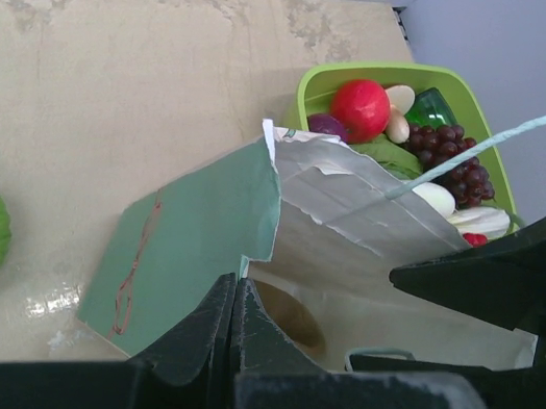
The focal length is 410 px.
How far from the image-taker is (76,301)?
35.3 cm

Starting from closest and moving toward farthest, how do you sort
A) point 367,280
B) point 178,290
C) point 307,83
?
point 178,290 → point 367,280 → point 307,83

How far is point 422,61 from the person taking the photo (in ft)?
2.530

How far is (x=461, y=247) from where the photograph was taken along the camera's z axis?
9.37 inches

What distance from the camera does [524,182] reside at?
675 mm

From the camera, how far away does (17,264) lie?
337 mm

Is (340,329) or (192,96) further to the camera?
(192,96)

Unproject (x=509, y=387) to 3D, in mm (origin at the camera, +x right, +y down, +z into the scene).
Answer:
(79, 62, 136)

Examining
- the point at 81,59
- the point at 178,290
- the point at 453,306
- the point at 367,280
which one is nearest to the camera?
the point at 178,290

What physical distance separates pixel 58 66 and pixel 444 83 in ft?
1.714

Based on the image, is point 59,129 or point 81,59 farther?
point 81,59

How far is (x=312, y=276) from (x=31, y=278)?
24.4 centimetres

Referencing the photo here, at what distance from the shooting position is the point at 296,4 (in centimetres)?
60.3

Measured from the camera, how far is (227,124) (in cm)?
48.6

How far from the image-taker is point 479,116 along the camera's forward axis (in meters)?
0.630

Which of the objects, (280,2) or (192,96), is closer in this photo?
(192,96)

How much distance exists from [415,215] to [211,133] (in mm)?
302

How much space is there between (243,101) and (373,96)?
0.160m

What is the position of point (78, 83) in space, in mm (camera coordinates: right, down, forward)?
(-197, -123, 407)

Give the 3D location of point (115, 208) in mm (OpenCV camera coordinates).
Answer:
(-155, 4, 393)

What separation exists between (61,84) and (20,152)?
0.272 ft

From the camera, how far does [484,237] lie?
0.541m

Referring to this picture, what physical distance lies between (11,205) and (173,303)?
0.801 ft
